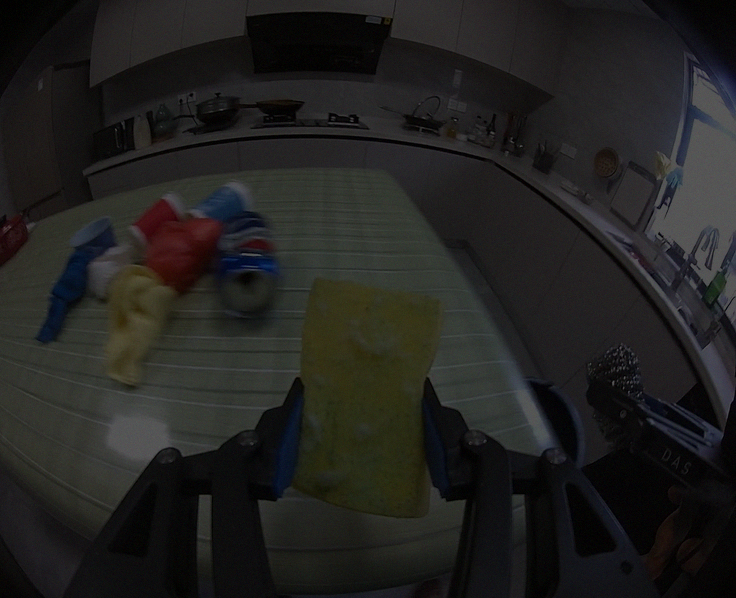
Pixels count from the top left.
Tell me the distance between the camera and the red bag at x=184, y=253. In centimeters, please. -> 24.4 centimetres.
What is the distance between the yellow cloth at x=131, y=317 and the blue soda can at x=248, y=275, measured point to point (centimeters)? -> 11.7 centimetres.
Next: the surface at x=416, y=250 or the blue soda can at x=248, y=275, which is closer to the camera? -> The blue soda can at x=248, y=275.
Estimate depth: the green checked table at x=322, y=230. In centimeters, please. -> 37.3 centimetres.
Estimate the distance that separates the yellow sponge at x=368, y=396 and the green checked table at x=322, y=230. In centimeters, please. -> 31.0 centimetres.
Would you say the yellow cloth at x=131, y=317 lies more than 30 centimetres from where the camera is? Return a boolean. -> False
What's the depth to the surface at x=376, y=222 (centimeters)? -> 40.6 centimetres.
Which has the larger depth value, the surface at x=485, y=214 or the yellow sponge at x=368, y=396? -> The surface at x=485, y=214.
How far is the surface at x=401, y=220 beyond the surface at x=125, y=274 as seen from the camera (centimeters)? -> 23.3 centimetres.
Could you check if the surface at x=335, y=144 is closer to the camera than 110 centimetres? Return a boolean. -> False
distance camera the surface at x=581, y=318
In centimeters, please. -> 100.9 centimetres.
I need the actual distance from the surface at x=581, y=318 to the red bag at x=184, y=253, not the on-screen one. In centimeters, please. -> 143.3 centimetres.
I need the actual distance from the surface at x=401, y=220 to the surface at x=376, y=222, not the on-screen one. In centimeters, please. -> 4.4 centimetres.
